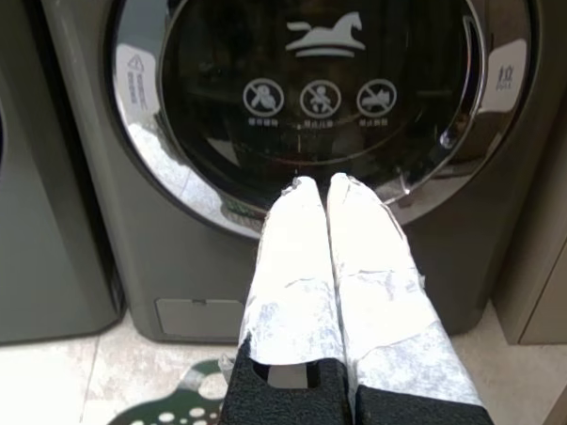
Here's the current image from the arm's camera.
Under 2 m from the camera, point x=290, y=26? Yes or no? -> Yes.
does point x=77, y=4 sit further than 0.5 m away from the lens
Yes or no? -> Yes.
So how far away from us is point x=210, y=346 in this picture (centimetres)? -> Around 119.2 cm.
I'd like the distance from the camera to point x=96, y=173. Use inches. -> Around 36.1 in.
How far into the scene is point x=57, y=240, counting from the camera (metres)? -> Around 1.011 m.
